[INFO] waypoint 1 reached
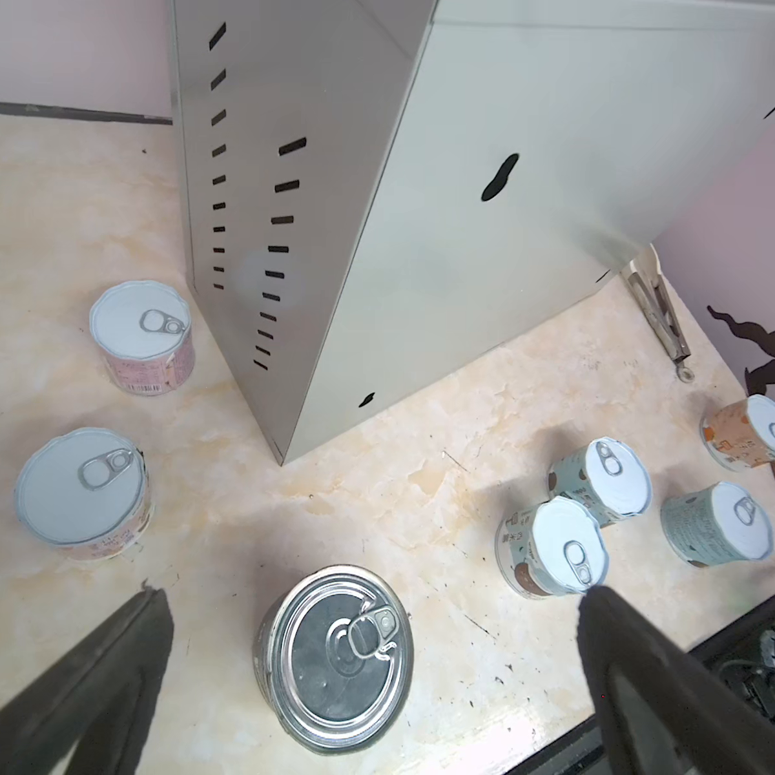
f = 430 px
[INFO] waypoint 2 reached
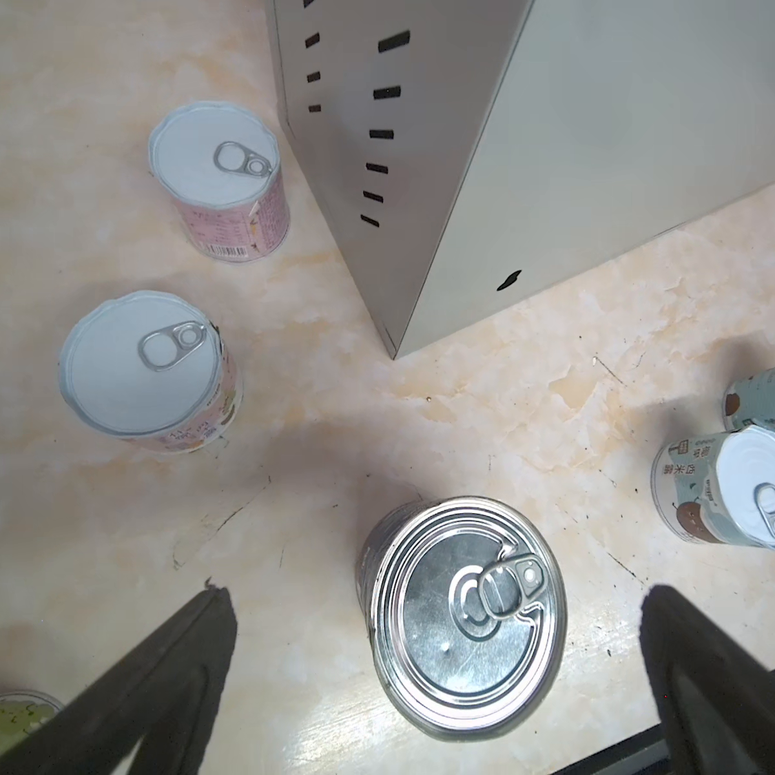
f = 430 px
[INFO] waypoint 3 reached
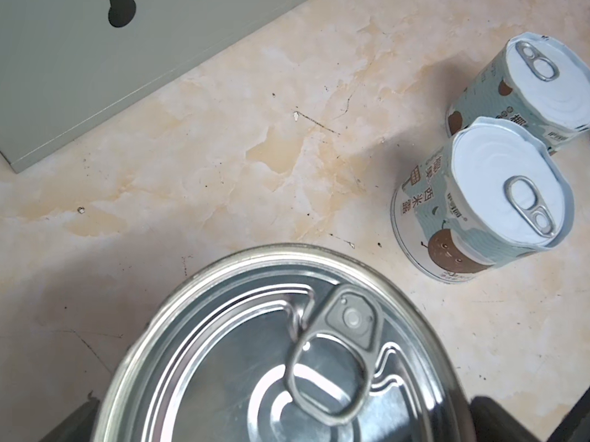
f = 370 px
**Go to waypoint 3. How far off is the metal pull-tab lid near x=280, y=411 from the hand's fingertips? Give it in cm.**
Estimated at 1.9 centimeters.

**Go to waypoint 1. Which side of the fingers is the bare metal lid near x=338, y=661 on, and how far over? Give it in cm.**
It comes to 1.6 centimeters to the left.

